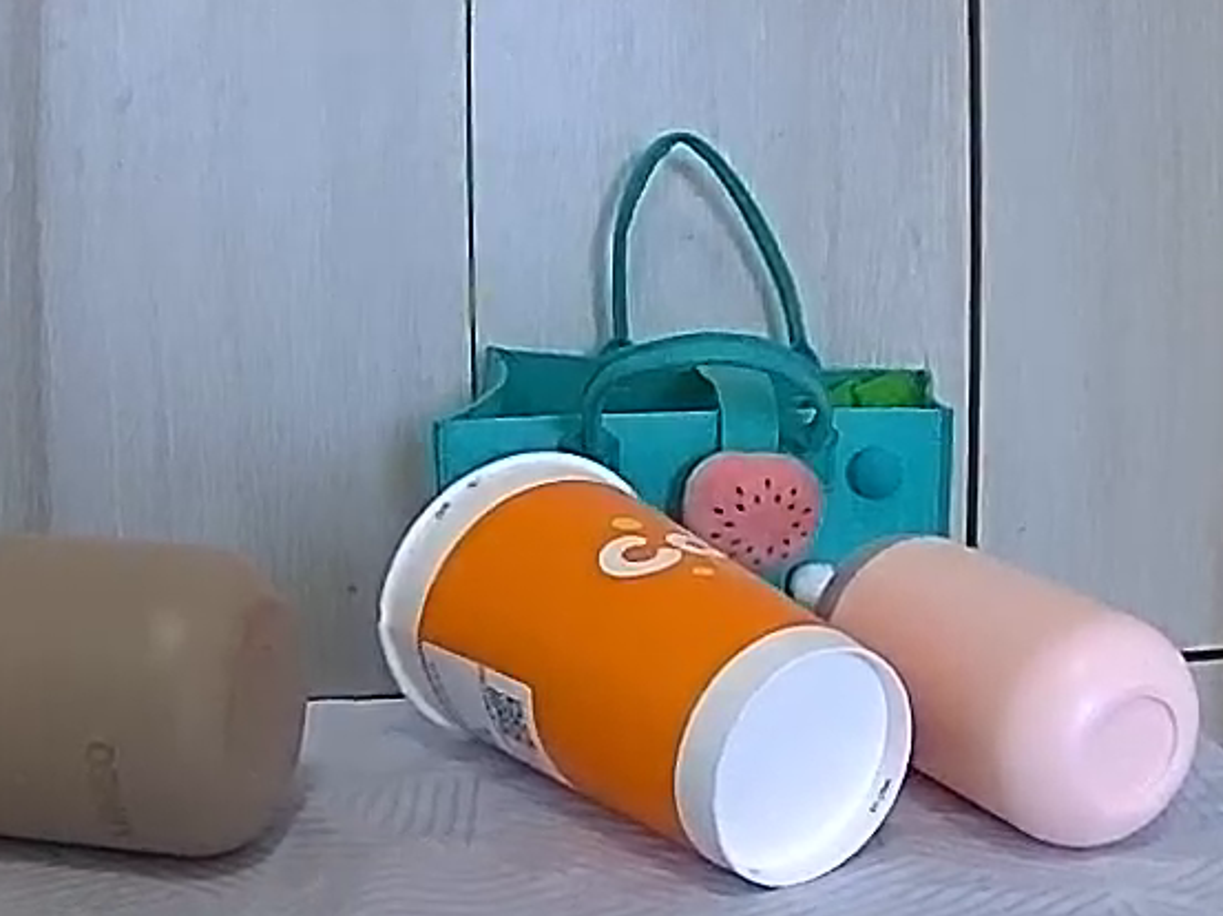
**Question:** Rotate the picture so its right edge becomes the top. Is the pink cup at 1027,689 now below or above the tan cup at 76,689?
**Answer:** Above.

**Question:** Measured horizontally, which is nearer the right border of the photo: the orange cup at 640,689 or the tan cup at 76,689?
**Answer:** The orange cup.

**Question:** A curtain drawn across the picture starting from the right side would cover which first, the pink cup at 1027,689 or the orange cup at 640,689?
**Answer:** The pink cup.

